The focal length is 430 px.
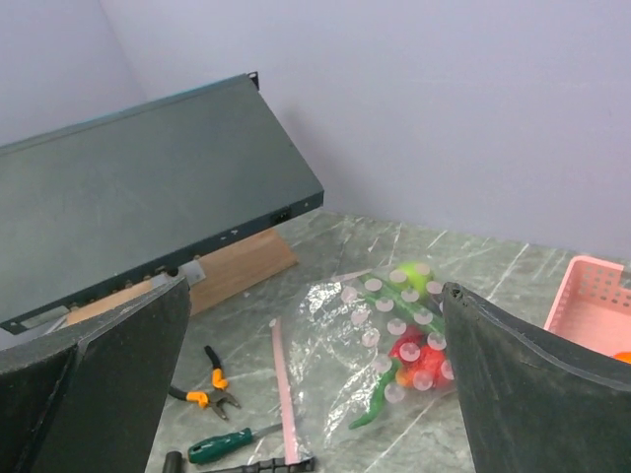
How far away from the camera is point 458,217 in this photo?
0.807 m

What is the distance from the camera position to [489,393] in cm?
10.1

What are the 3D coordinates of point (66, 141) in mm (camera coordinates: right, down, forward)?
(-372, -142, 647)

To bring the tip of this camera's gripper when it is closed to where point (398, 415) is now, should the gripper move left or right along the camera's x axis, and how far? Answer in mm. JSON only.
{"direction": "right", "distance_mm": 114}

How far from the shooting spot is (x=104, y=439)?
0.095 metres

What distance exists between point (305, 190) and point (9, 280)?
390mm

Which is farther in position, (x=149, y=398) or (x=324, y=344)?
(x=324, y=344)

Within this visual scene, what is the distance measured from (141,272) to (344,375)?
0.323 metres

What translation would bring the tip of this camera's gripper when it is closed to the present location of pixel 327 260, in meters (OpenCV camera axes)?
(0.026, 0.029, 0.688)

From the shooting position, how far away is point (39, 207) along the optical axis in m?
0.587

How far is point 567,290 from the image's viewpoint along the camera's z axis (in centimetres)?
60.5

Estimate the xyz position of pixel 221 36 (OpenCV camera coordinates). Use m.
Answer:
(-0.176, -0.374, 0.803)

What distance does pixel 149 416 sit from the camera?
4.68 inches

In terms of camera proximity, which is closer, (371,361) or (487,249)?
(371,361)

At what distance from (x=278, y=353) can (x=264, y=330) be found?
2.33 inches

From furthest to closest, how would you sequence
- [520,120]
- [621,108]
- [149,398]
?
[520,120] > [621,108] > [149,398]

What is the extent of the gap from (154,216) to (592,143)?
635 mm

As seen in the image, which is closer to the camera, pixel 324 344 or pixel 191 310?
pixel 324 344

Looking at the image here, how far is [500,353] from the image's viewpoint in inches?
3.70

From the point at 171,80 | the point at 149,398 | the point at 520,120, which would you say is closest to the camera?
the point at 149,398

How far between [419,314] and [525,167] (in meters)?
0.304

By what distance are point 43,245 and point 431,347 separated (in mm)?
525

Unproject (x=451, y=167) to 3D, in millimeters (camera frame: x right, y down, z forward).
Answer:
(240, -123, 747)

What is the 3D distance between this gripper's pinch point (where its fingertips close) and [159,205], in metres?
0.503

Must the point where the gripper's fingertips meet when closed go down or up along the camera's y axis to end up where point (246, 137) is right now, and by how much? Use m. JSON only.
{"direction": "up", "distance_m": 0.172}

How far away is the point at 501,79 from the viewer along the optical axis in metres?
0.615

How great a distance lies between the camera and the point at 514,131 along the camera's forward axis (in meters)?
0.654
